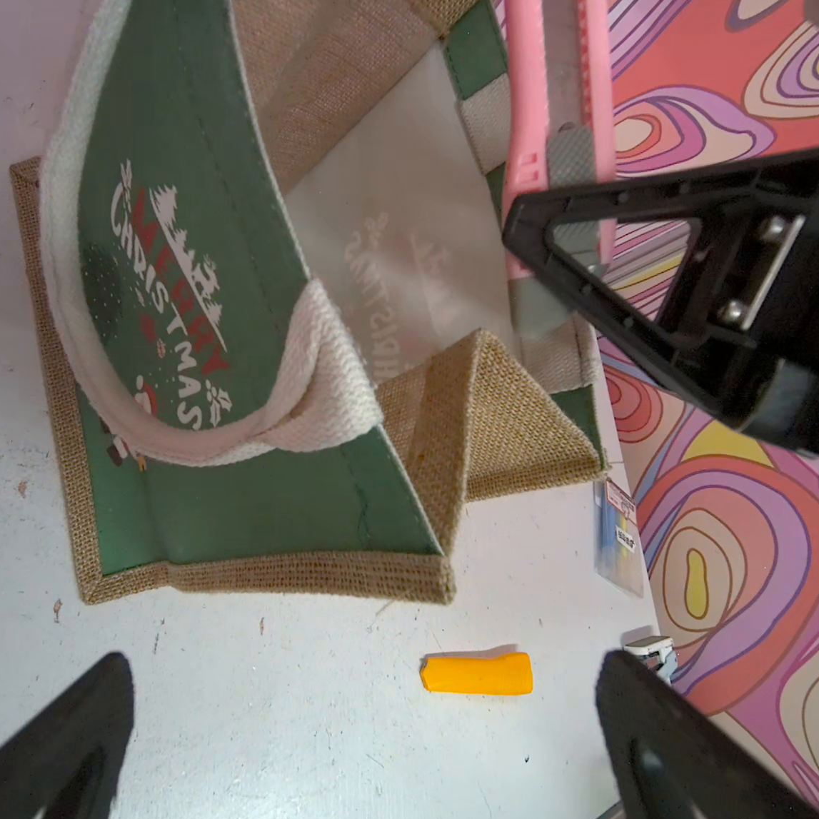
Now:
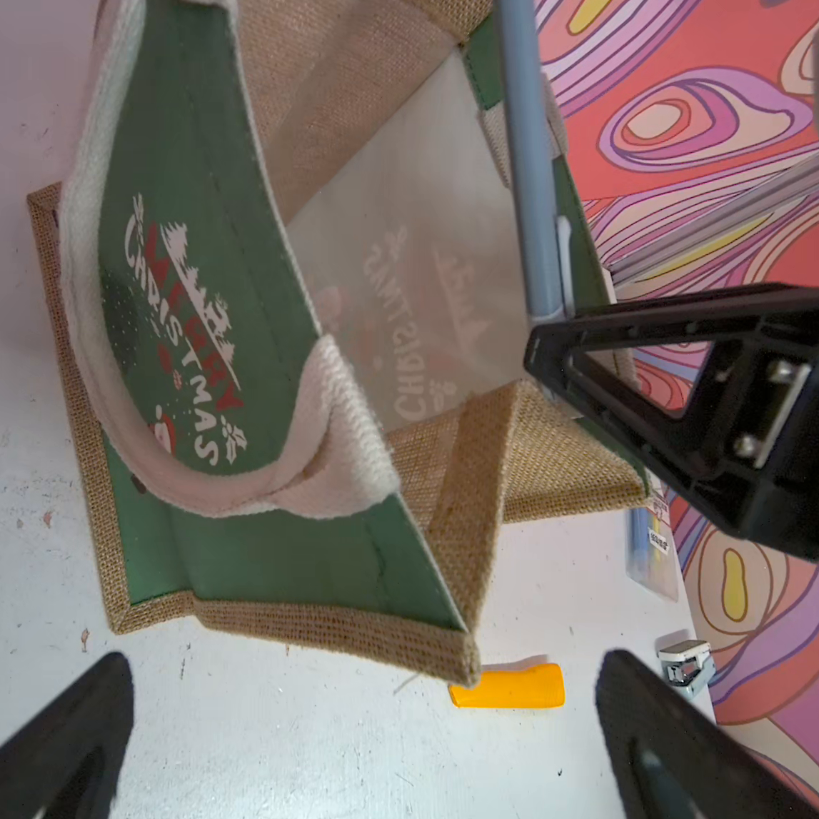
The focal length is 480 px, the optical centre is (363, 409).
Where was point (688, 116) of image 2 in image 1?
[659, 131]
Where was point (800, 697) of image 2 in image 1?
[755, 691]
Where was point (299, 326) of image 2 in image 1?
[289, 273]
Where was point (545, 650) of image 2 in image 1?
[515, 640]
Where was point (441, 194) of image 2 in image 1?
[422, 183]
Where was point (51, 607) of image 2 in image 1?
[23, 576]
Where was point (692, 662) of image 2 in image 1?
[655, 656]
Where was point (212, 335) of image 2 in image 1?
[199, 298]
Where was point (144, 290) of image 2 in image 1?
[130, 258]
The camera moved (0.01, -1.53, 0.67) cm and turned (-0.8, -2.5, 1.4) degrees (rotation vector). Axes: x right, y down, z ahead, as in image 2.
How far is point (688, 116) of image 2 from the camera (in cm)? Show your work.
In image 1: (659, 131)
Lens distortion: small, but non-square pixels can throw off triangulation
Estimated depth ≈ 61.6 cm
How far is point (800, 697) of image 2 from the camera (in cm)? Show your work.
In image 1: (755, 691)
Lens distortion: small, but non-square pixels can throw off triangulation
Estimated depth ≈ 62.9 cm
